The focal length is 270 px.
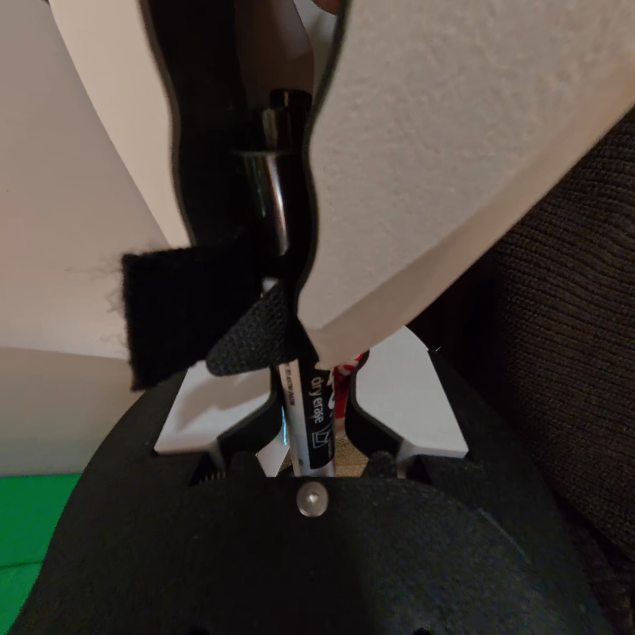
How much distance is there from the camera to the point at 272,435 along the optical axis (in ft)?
0.247

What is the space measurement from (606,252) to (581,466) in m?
0.139

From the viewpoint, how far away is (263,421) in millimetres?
71

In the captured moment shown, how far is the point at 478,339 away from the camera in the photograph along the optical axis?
21.3 cm

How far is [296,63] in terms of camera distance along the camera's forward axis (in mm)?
69

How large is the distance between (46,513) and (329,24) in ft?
0.907

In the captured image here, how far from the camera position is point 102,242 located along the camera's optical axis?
12.3cm

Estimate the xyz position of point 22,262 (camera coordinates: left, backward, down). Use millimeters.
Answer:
(130, -117, -24)

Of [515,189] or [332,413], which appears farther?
[332,413]

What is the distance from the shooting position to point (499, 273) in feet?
0.595

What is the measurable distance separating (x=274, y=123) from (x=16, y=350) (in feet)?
0.563

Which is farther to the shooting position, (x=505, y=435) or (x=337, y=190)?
(x=505, y=435)

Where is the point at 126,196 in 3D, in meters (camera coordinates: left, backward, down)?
(0.085, -0.118, -0.054)

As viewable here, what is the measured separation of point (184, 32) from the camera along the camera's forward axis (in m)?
0.036

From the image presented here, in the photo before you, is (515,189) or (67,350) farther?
(67,350)

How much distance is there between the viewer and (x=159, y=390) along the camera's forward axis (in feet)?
0.251

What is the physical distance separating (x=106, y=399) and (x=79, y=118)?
5.44 inches
